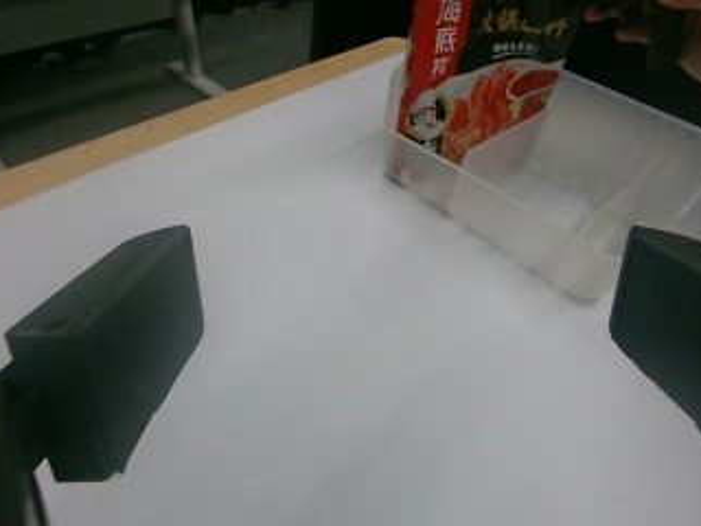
Guess how far the white sheet at (349, 353) is from the lens. 29.3 cm.
Guess how far the point at (585, 307) is from the lens. 33.4 cm.
Guess how far the point at (323, 474) is from the lens. 24.1 cm.
Guess how far the point at (535, 163) is from the lens. 44.4 cm.
Guess how far the point at (366, 375) is from the lens. 28.3 cm.
Guess how far the point at (18, 239) is from the lens. 34.0 cm.
Depth to the point at (515, 250), please. 35.5 cm.
